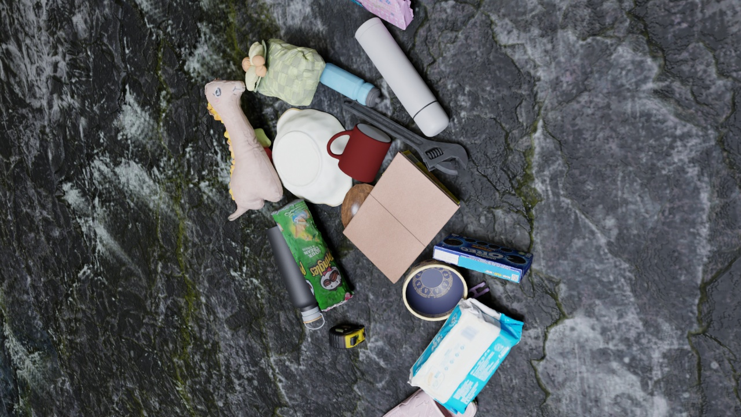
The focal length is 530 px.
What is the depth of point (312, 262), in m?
1.014
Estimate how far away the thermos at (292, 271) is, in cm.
110.5
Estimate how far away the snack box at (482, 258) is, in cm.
89.3
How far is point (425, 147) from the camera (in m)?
0.930
